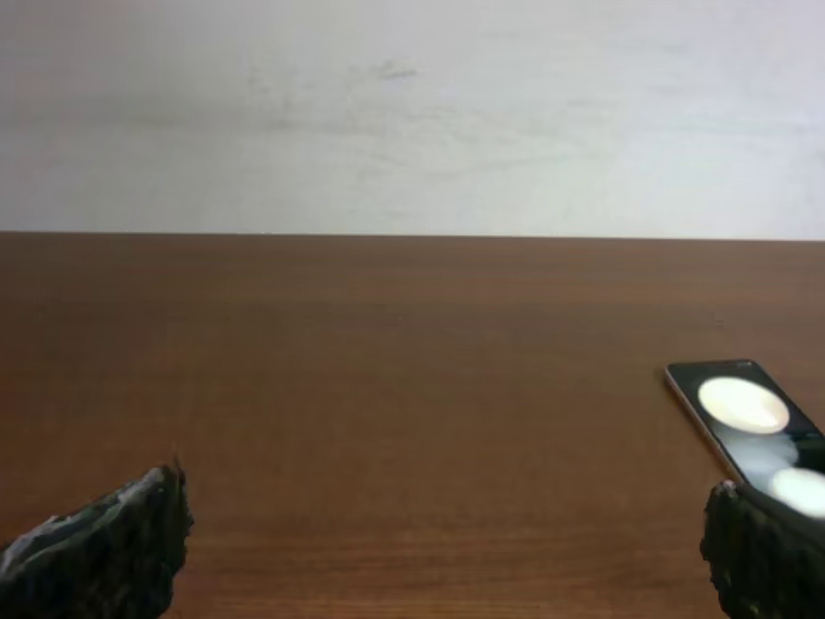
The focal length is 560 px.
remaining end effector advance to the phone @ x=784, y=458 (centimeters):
19
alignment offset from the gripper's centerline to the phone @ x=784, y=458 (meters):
right: 0.20 and down: 0.16
